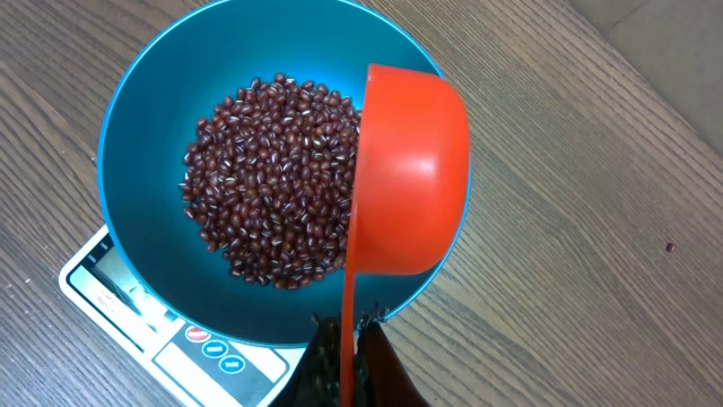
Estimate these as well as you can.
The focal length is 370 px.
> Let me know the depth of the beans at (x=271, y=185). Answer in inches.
8 in
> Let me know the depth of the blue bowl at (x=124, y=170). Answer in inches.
7 in
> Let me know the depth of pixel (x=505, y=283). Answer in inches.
11 in
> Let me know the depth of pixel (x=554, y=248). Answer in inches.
11 in
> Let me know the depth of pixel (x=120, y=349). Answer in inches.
9 in
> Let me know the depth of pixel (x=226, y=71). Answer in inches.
8 in
